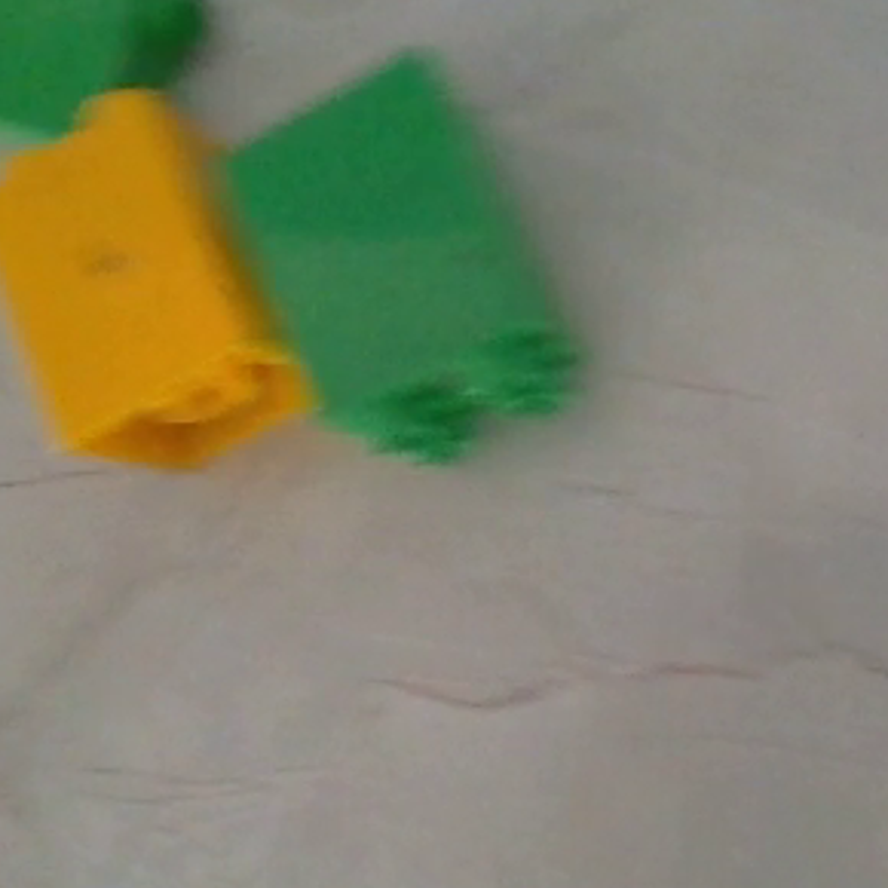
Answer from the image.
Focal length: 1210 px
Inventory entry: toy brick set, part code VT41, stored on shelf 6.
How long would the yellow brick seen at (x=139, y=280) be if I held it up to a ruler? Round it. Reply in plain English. It's about 2 inches long.
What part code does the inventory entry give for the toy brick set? Part code VT41
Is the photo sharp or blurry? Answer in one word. Blurry
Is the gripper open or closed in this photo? No gripper can be clearly seen, so it's not possible to tell.
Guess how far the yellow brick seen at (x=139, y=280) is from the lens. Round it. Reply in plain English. It's roughly 6 inches from the lens.
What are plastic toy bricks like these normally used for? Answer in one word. Building
